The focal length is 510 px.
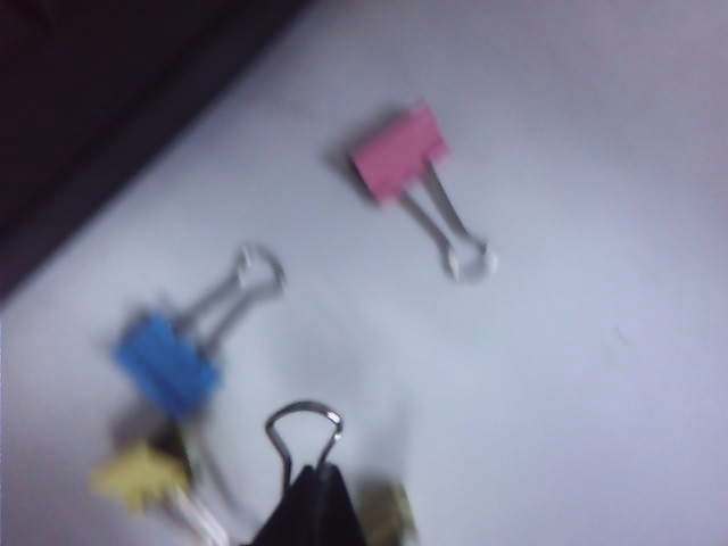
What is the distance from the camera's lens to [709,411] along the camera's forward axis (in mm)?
154

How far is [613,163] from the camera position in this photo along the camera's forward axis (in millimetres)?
152

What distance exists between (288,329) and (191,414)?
0.034 metres

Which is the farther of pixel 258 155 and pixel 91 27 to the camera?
pixel 258 155

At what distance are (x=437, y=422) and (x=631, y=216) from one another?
0.083 m

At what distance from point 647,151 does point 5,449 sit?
0.646 ft

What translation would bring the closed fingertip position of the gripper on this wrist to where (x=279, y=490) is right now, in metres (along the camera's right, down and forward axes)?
(-0.017, 0.022, 0.047)

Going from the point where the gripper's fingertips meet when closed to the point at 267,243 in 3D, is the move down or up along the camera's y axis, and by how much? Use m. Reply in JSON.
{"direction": "up", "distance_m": 0.046}

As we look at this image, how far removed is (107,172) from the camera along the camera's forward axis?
0.127 metres

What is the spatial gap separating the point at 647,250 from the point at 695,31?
68 millimetres

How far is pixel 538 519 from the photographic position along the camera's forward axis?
149mm

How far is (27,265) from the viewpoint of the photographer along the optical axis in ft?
0.417

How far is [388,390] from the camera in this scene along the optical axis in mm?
146

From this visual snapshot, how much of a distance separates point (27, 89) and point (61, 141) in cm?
1.3

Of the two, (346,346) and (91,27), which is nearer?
(91,27)

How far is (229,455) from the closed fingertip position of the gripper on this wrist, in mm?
56

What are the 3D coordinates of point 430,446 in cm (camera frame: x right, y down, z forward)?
(1.6, 4.9, 14.6)

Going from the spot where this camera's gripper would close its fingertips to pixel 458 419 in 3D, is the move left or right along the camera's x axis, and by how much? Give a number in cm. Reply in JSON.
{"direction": "right", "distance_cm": 3.4}

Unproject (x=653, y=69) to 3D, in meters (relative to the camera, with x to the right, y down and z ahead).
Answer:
(0.083, -0.060, 0.153)

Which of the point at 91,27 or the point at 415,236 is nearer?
the point at 91,27

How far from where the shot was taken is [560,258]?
0.151 m

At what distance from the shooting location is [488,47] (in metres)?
0.149

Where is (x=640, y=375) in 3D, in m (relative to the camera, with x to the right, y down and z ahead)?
(0.079, 0.030, 0.153)

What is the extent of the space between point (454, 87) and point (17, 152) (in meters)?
0.112

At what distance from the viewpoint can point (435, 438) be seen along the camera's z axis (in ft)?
0.481
